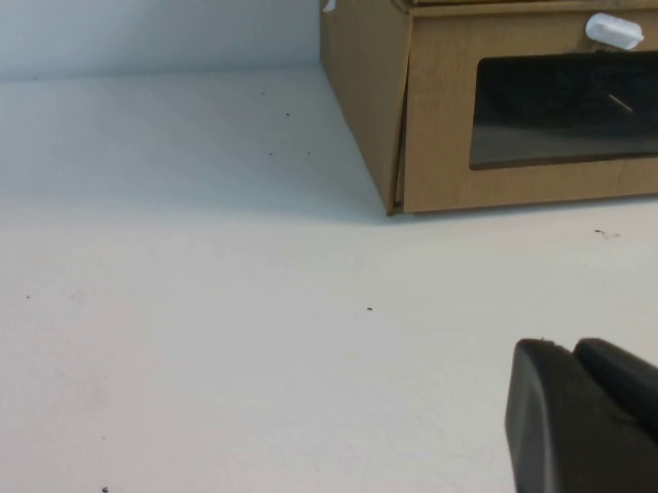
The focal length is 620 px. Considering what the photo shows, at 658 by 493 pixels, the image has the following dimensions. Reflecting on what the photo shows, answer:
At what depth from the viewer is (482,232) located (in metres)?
0.426

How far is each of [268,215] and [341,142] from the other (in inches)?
5.23

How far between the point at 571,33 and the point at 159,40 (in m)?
0.427

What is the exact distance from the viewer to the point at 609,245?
1.365ft

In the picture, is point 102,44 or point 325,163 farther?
point 102,44

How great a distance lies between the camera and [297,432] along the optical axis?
0.288m

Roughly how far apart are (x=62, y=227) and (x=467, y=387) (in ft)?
0.936

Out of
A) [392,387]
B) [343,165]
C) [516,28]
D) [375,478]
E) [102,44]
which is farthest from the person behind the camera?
[102,44]

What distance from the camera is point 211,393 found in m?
0.306

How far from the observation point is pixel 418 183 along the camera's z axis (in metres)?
0.421

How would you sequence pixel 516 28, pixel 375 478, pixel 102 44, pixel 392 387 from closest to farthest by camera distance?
pixel 375 478, pixel 392 387, pixel 516 28, pixel 102 44

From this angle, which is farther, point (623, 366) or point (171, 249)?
point (171, 249)

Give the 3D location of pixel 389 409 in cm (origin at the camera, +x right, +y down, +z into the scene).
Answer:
(3.2, 7.5, 30.0)

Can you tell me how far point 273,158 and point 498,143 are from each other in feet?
0.600

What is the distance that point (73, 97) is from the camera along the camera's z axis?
2.013ft

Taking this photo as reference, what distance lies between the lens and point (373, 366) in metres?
0.323

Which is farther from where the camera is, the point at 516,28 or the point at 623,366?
the point at 516,28

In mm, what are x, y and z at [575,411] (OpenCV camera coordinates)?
(36, 22, 90)

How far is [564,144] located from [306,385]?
25.2 centimetres

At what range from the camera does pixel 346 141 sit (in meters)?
0.542

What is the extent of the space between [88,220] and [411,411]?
0.262 meters

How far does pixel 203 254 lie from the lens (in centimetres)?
40.2

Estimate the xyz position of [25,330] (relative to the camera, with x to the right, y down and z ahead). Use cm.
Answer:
(-16.2, 4.1, 34.2)
